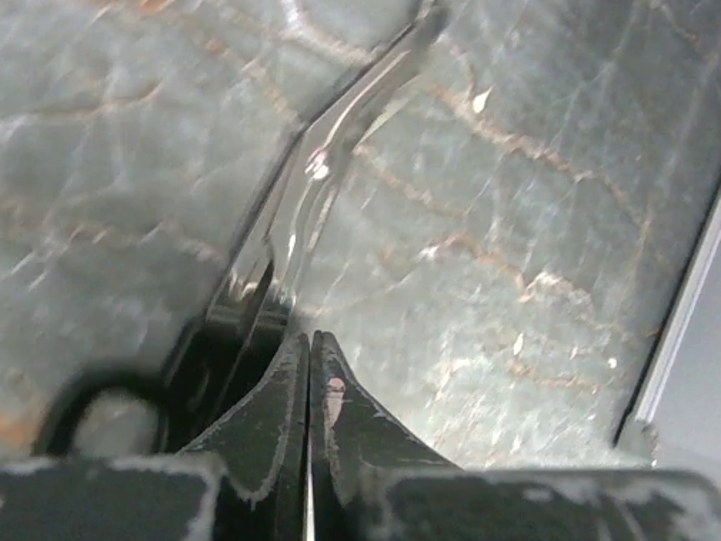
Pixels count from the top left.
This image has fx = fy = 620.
Give me the difference in range between pixel (x=456, y=139) and pixel (x=320, y=30), the first being farther. No need to be exact. Say it as you would aloud.
Three centimetres.

Give me the difference in range between pixel (x=313, y=383) and pixel (x=628, y=523), the first being farther. No need to be exact. Say it as you would aloud.
Eight centimetres.

Give me the difference in range between pixel (x=581, y=134) and pixel (x=120, y=371), the first being farther. No need to be exact. Say it as you would aloud.
Eight centimetres.

Could you estimate how far pixel (x=93, y=143) is from the camera? No need to be exact. Say it as you would aloud.
Twelve centimetres.

Between pixel (x=120, y=371) and pixel (x=456, y=139), what's the distance? No need to be exact. Say it as you would aloud.
Eleven centimetres.

Report the point-to-point distance between pixel (x=320, y=30) and pixel (x=581, y=134). No need to be exact. Say it as you would aloud.
Eleven centimetres.

